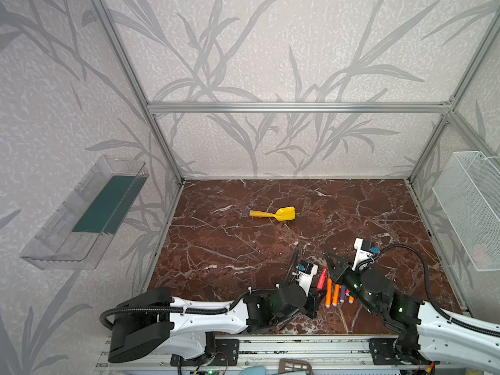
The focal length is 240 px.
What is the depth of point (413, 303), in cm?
57.4
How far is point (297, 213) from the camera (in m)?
1.097
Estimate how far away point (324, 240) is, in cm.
101.7
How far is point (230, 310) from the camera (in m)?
0.530
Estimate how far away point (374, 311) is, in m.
0.611
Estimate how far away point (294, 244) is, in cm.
100.0
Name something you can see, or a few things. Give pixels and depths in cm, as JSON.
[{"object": "aluminium front rail", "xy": [387, 351], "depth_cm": 74.6}, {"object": "yellow toy shovel", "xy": [285, 213], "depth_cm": 109.9}]
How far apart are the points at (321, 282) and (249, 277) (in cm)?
30.4
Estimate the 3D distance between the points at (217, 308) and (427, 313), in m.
0.464
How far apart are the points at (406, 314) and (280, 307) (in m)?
0.291
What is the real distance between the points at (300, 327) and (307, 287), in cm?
22.3
